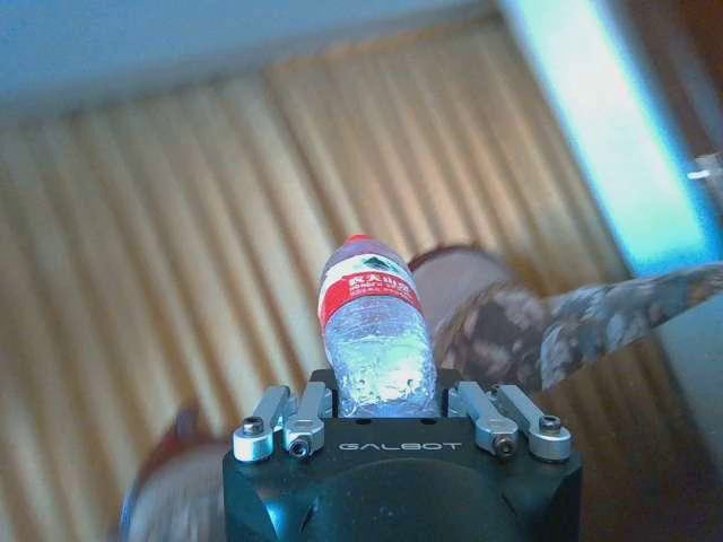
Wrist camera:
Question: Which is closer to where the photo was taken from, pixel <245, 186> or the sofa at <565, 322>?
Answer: The sofa at <565, 322> sits closer.

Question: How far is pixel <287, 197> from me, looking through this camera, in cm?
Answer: Pixel <287, 197> sits about 223.3 cm away.

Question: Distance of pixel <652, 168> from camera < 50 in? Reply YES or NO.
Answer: NO

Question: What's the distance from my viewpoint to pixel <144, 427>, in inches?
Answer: Maybe 74.9 in.

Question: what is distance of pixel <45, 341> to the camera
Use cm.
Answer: Depth: 186.6 cm.

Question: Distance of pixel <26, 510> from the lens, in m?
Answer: Roughly 1.746 m from the viewpoint.

